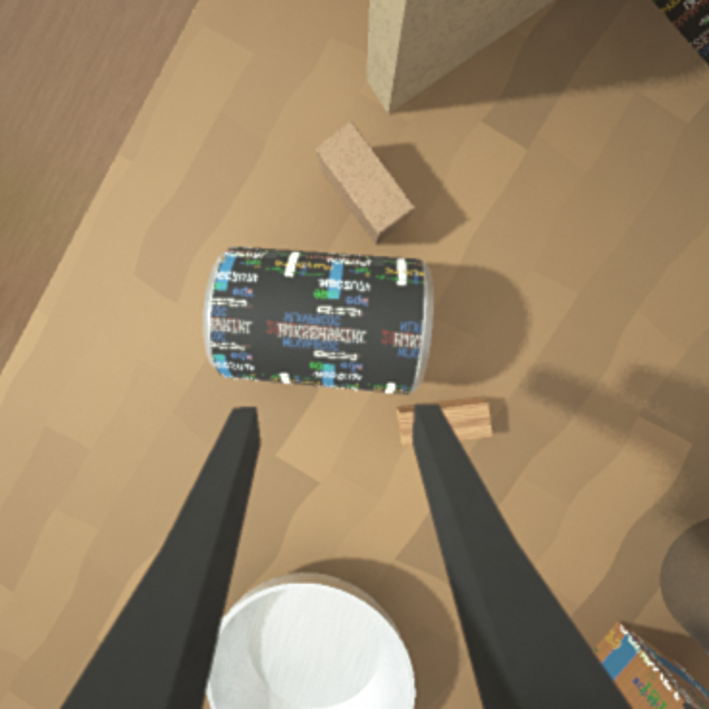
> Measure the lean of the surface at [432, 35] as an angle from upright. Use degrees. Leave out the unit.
0
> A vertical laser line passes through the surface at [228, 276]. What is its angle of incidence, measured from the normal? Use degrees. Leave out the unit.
31
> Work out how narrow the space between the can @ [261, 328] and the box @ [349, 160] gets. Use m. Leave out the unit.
0.01
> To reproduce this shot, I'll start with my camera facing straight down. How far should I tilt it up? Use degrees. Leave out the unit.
7
